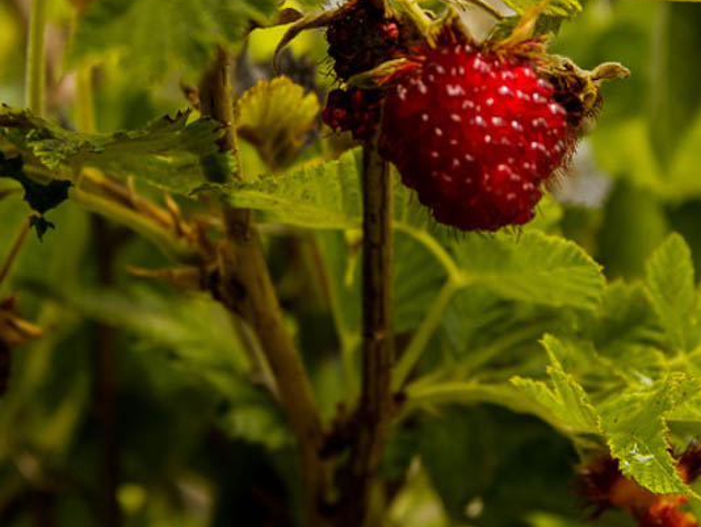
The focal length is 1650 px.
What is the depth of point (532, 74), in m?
0.17
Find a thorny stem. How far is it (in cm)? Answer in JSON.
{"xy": [267, 305], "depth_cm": 20.3}
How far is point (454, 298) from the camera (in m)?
0.23
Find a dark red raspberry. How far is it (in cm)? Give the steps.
Pixel: (474, 133)
Endpoints: (419, 57), (532, 217)
Size in the image = sqrt((532 - 419)^2 + (217 - 57)^2) = 196 px
Physical size: about 2.0 cm
Distance = focal length * physical size / size in the image = 1650 * 2.0 / 196 = 16.8 cm
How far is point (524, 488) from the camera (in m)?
0.24
